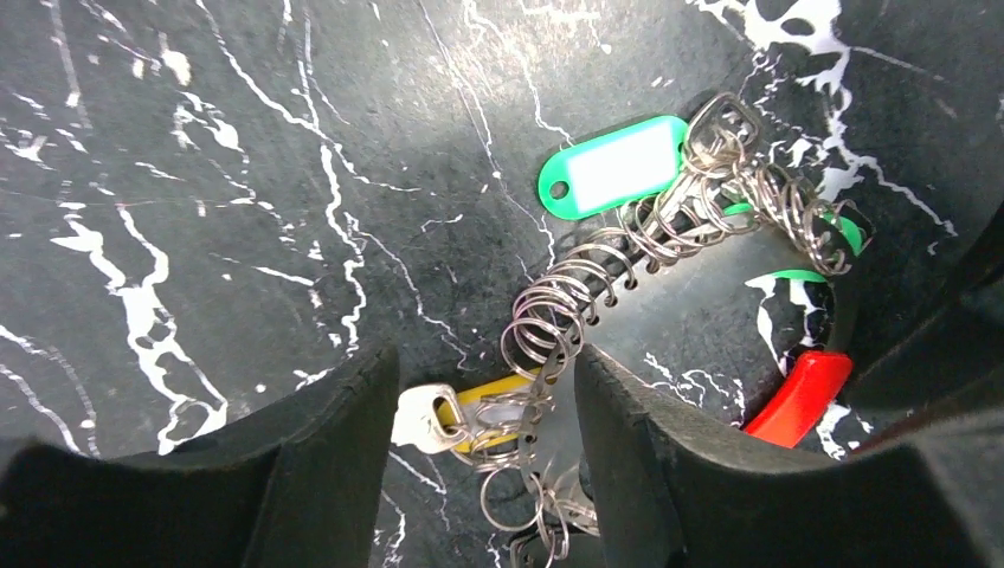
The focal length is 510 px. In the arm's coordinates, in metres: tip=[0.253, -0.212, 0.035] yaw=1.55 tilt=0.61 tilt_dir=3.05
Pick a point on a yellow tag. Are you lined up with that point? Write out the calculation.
Yellow tag: at (510, 383)
Going straight down, the gripper lands at: (482, 326)
Gap right in the picture ≈ 0.009 m
Gap up in the picture ≈ -0.021 m
Picture right, in the arm's axes = (cos(yaw), sin(yaw)) = (cos(1.55), sin(1.55)) = (0.021, 1.000)
Picture up, in the arm's axes = (-sin(yaw), cos(yaw)) = (-1.000, 0.021)
Move = gap right * picture right + gap up * picture up = 0.009 * (0.021, 1.000) + (-0.021) * (-1.000, 0.021) = (0.021, 0.009) m
New position = tip + move = (0.253, -0.212) + (0.021, 0.009) = (0.274, -0.203) m
Distance to move = sqrt(0.021^2 + 0.009^2) = 0.023 m
Lined up (within 0.02 m)? 0.023 >= 0.02, so no
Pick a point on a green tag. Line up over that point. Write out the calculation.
Green tag: at (618, 168)
Going straight down, the gripper lands at: (482, 326)
Gap right in the picture ≈ 0.040 m
Gap up in the picture ≈ 0.051 m
Picture right, in the arm's axes = (cos(yaw), sin(yaw)) = (cos(1.55), sin(1.55)) = (0.021, 1.000)
Picture up, in the arm's axes = (-sin(yaw), cos(yaw)) = (-1.000, 0.021)
Move = gap right * picture right + gap up * picture up = 0.040 * (0.021, 1.000) + 0.051 * (-1.000, 0.021) = (-0.050, 0.041) m
New position = tip + move = (0.253, -0.212) + (-0.050, 0.041) = (0.203, -0.171) m
Distance to move = sqrt((-0.050)^2 + 0.041^2) = 0.065 m
Lined up to begin with (within 0.02 m)? 0.065 >= 0.02, so no
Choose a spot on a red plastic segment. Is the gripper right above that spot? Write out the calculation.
Red plastic segment: at (789, 417)
Going straight down, the gripper lands at: (482, 326)
Gap right in the picture ≈ 0.106 m
Gap up in the picture ≈ -0.032 m
Picture right, in the arm's axes = (cos(yaw), sin(yaw)) = (cos(1.55), sin(1.55)) = (0.021, 1.000)
Picture up, in the arm's axes = (-sin(yaw), cos(yaw)) = (-1.000, 0.021)
Move = gap right * picture right + gap up * picture up = 0.106 * (0.021, 1.000) + (-0.032) * (-1.000, 0.021) = (0.034, 0.105) m
New position = tip + move = (0.253, -0.212) + (0.034, 0.105) = (0.287, -0.107) m
Distance to move = sqrt(0.034^2 + 0.105^2) = 0.110 m
Lined up (within 0.02 m)? 0.110 >= 0.02, so no
